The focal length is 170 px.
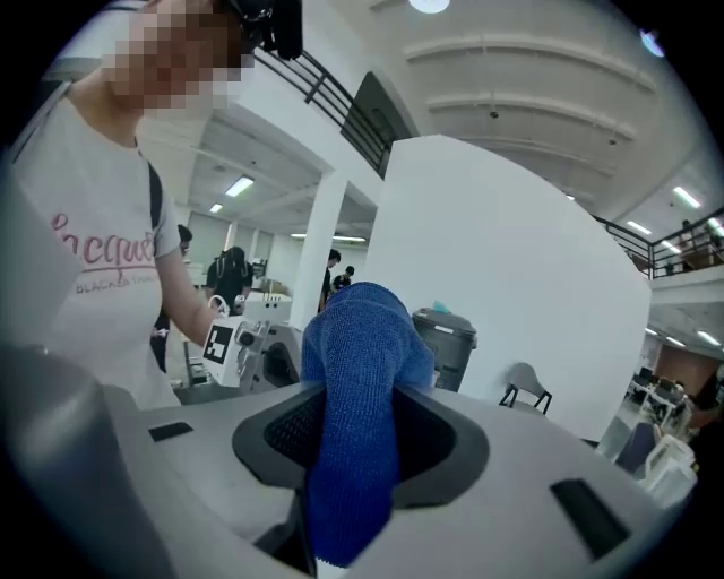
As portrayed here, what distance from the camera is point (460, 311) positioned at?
1.757m

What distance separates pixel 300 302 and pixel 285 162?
200.1 centimetres

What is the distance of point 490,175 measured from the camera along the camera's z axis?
5.013 feet

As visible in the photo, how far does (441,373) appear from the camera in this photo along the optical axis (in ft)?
3.861

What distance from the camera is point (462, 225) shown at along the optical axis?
175.4cm

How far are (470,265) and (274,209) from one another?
434.5 centimetres

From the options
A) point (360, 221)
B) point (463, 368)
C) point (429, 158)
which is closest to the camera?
point (463, 368)

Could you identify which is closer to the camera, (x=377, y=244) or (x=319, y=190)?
(x=319, y=190)

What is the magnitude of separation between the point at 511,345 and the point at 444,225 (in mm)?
1568

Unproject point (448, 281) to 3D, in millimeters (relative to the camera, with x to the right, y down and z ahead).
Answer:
(997, -163, 1845)

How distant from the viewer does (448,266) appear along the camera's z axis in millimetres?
1846

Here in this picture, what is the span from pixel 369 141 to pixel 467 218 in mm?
1922

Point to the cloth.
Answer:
(356,396)

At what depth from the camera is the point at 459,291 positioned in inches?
69.66

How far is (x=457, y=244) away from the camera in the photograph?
178.6 centimetres

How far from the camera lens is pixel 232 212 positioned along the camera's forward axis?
388.5 centimetres

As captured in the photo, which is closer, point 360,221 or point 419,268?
point 419,268

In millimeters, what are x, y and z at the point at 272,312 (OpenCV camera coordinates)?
(-1909, 373, 3356)
